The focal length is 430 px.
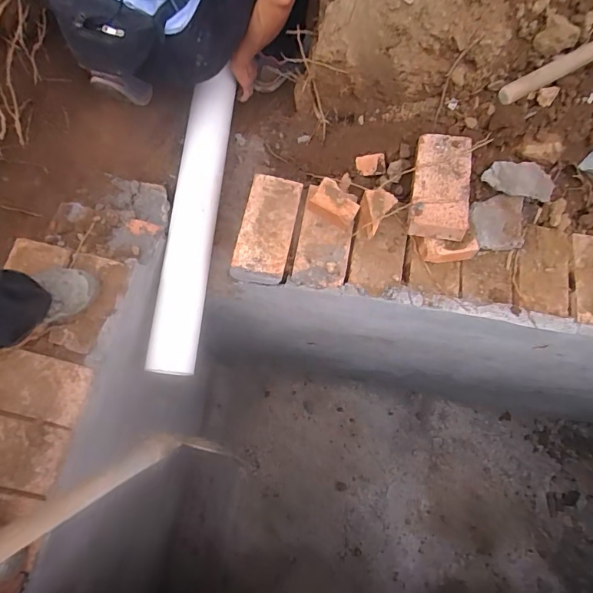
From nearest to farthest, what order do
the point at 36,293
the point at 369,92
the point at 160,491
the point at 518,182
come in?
the point at 36,293
the point at 518,182
the point at 369,92
the point at 160,491

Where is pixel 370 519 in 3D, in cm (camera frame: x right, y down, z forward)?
(35.5, 107.0, 205.2)

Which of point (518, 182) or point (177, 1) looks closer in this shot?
point (177, 1)

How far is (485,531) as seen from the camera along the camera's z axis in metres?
2.06

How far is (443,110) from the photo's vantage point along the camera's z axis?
3.034 ft

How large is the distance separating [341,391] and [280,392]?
31.5 centimetres

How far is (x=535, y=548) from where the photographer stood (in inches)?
79.59

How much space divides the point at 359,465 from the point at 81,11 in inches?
79.71

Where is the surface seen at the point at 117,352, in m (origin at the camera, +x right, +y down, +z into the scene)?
(-0.375, 0.118, 0.899)

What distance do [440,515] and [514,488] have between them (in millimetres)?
389

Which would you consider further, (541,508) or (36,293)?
(541,508)

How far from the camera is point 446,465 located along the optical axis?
212.9 cm

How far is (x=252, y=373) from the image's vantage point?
7.326ft

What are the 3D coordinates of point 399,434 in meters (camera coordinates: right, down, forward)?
(0.513, 0.690, 2.143)

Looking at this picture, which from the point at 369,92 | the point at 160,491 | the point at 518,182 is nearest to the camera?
the point at 518,182

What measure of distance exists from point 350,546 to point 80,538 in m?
1.21

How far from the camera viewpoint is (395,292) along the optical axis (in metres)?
0.90

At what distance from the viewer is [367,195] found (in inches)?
36.38

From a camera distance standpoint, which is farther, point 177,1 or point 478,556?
point 478,556

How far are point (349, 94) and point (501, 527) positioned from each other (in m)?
2.10

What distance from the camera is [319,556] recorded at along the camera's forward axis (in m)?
2.02

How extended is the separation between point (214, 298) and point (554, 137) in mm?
859

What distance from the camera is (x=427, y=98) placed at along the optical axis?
0.95 metres
